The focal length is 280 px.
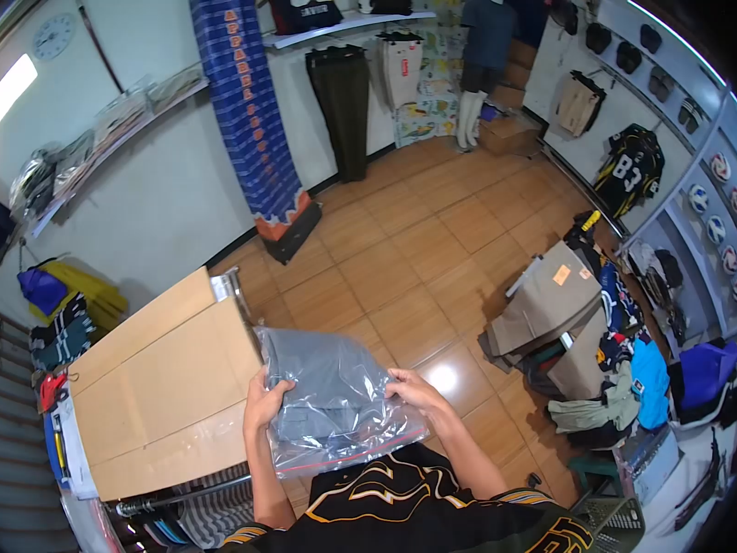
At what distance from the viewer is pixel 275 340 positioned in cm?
57.1

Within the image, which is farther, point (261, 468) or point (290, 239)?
point (290, 239)

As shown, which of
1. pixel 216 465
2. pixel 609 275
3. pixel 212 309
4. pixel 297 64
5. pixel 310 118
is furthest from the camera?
pixel 310 118

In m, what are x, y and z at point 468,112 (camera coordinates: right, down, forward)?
(0.860, -1.353, 1.965)

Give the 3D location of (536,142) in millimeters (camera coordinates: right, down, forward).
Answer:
(1613, -1263, 2116)

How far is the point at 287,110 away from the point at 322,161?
1.516 ft

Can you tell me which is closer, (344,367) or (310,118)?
(344,367)

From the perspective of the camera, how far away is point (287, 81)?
54.93 inches

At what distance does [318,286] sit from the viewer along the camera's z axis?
173.5cm

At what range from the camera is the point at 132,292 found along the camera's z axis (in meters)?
1.611

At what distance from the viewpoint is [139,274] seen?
1.583 m

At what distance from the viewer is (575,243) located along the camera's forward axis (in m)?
1.244

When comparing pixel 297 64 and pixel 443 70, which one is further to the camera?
pixel 443 70

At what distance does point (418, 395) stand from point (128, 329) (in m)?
0.792

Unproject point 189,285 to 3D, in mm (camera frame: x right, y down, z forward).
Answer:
(-482, 22, 655)

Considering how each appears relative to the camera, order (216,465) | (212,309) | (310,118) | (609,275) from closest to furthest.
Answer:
(216,465)
(212,309)
(609,275)
(310,118)

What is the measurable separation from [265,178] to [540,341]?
169.9 centimetres

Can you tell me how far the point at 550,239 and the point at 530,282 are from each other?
96.0cm

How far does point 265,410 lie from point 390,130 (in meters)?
2.196

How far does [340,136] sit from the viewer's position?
161.2 centimetres

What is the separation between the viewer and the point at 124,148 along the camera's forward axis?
949mm

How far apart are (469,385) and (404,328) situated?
1.696ft

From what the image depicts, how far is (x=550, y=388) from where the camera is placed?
1.237 m
